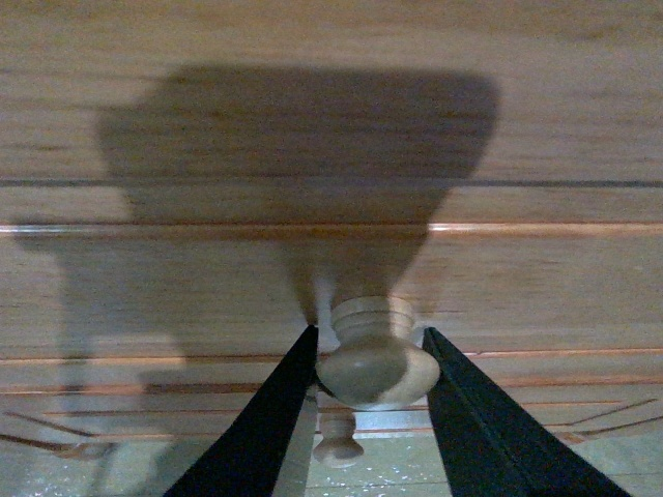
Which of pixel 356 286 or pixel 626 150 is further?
pixel 356 286

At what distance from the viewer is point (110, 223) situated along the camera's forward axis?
0.202 ft

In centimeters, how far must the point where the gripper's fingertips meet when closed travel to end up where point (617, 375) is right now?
11.4

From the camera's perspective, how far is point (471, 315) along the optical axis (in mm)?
95

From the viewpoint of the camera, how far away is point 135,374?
133 millimetres

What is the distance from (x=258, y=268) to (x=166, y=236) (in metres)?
0.017

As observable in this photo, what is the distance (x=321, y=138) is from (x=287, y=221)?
0.015m

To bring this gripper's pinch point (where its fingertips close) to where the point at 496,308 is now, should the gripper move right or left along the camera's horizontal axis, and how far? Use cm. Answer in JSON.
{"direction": "right", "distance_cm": 2.8}

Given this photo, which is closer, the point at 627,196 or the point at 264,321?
the point at 627,196

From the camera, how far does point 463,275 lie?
3.12 inches

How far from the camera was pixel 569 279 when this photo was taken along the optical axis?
8.1cm

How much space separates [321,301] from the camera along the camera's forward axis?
88 millimetres

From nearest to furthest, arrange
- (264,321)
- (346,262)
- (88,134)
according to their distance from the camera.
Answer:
(88,134), (346,262), (264,321)

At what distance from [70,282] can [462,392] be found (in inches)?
2.90

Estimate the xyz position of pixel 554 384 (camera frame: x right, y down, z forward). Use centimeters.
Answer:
(8.8, 5.2, 16.2)

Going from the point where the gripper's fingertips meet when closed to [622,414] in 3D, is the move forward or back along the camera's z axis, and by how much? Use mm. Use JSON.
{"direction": "forward", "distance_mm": 116}

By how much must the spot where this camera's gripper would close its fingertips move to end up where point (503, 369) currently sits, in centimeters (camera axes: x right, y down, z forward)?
(5.1, 1.8, 4.0)

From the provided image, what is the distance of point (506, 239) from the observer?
6.9 centimetres

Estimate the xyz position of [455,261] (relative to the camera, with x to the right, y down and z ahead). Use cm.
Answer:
(2.2, 0.1, 7.4)

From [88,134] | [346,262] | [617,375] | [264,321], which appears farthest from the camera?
[617,375]

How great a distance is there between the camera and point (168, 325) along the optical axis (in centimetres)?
9.6

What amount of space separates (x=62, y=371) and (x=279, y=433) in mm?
100

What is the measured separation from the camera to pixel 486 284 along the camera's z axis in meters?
0.082

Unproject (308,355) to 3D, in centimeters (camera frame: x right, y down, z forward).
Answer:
(-0.5, 2.0, 8.1)

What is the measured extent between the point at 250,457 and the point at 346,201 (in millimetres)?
40

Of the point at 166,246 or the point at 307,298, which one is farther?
the point at 307,298

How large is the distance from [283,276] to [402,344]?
0.026 meters
